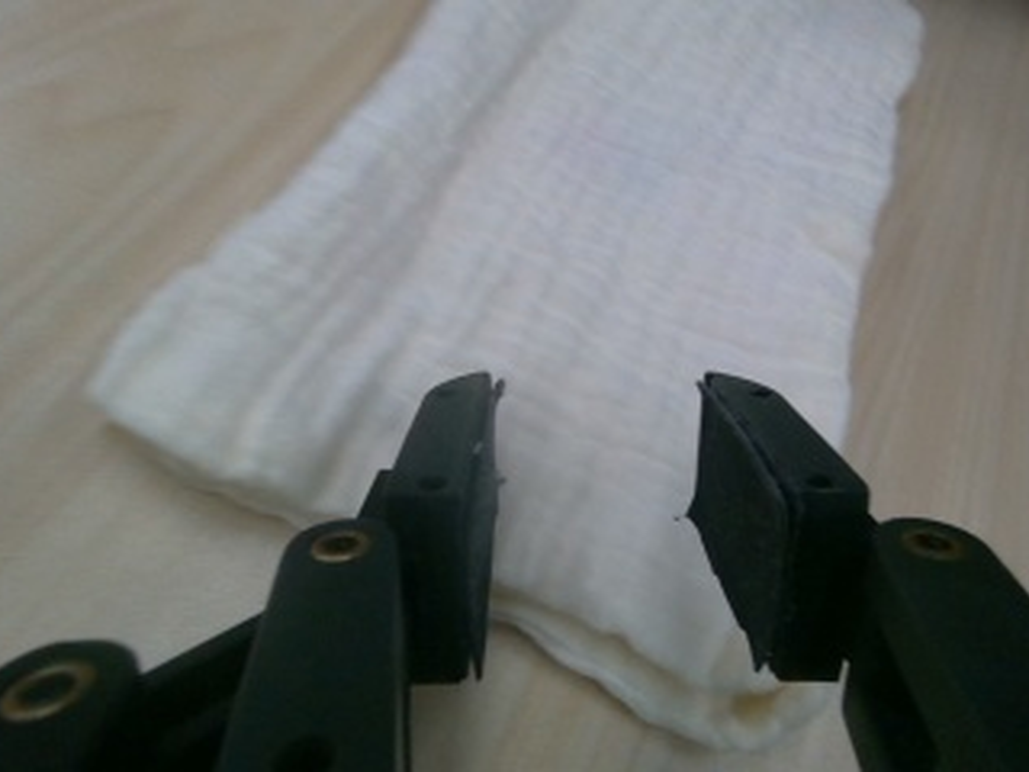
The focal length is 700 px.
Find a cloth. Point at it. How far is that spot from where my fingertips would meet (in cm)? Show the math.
Where the fingertips would meet: at (590, 432), depth ≈ 11.4 cm
Cloth: at (573, 217), depth ≈ 17.9 cm
Forward = object depth - fingertip depth = 17.9 - 11.4 = 6.5 cm
Right of the fingertips ≈ 0.1 cm
Down from the fingertips ≈ -5.1 cm
Straight-line distance = √(forward² + right² + down²) = √(6.5² + 0.1² + (-5.1)²) = 8.3 cm
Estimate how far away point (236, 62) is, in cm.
17.3
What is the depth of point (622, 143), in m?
0.20
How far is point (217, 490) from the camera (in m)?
0.12
